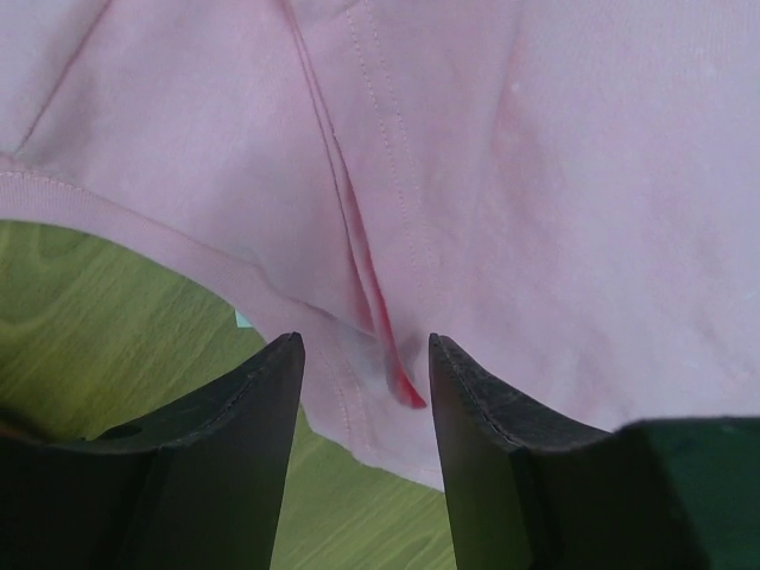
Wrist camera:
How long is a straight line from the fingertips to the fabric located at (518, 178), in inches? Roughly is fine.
~3 in
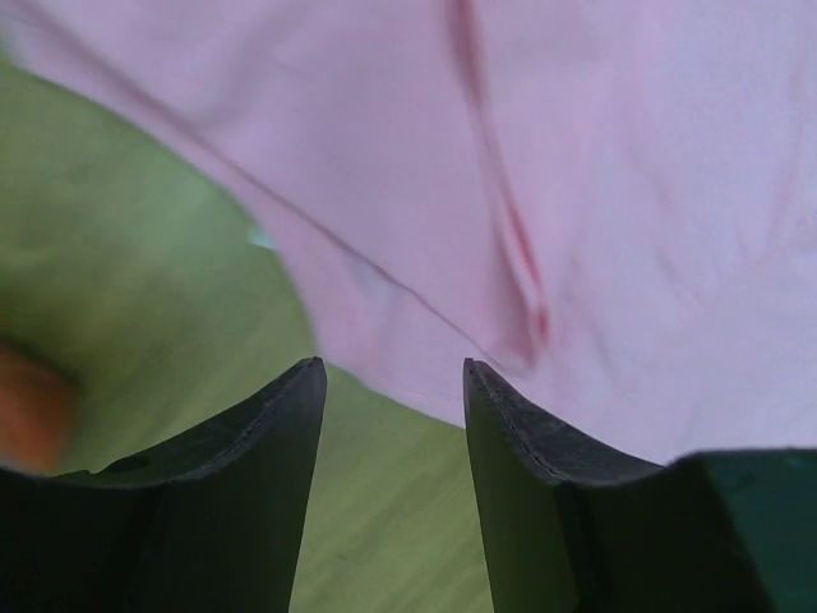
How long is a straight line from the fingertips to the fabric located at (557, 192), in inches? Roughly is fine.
~5 in
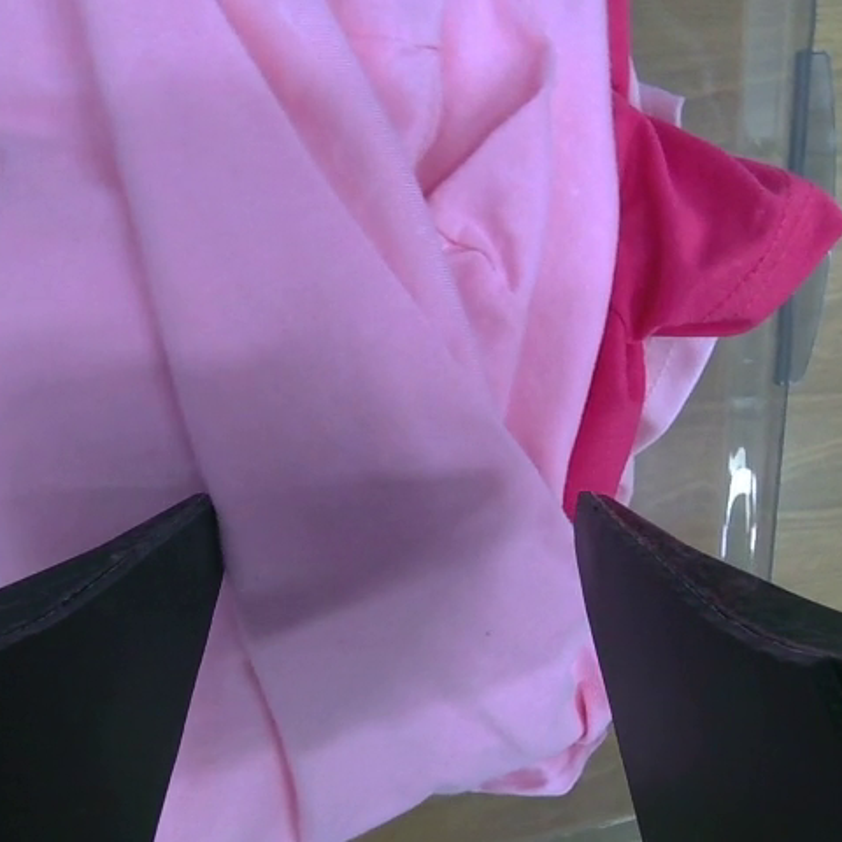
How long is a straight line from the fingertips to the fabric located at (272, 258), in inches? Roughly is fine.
~2 in
